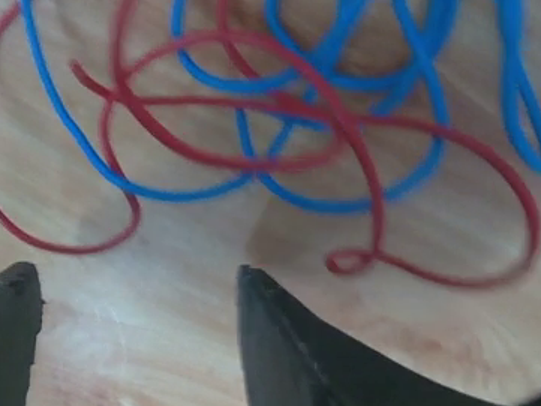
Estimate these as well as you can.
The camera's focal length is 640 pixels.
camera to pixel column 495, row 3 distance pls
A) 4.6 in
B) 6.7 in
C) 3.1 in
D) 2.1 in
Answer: A)
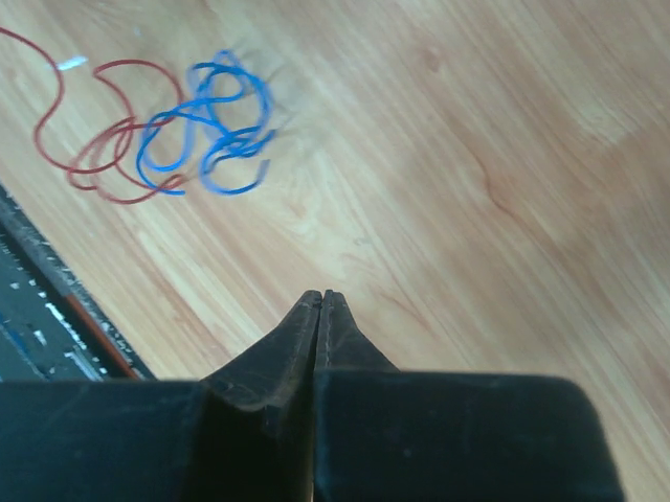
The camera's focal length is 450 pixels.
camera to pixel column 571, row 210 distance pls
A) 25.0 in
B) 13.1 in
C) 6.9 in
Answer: C)
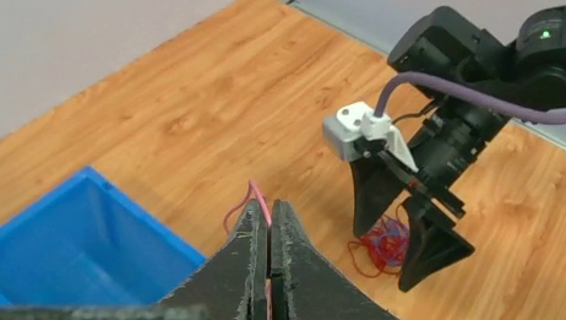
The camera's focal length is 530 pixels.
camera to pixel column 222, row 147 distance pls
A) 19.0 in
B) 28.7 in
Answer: B)
